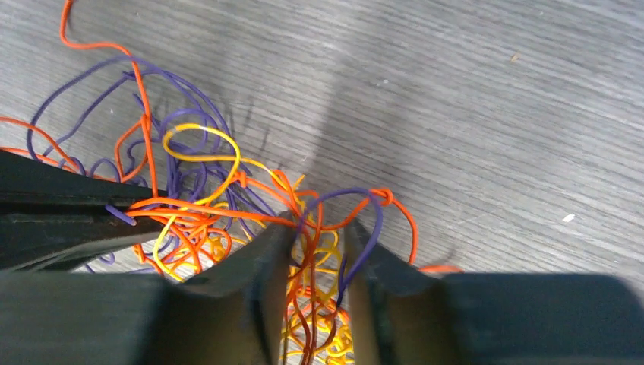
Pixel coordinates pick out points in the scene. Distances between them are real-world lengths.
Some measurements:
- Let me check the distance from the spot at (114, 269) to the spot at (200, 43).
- 14.7 centimeters
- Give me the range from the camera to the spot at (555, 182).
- 13.1 centimeters
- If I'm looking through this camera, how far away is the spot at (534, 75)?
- 12.3 centimeters
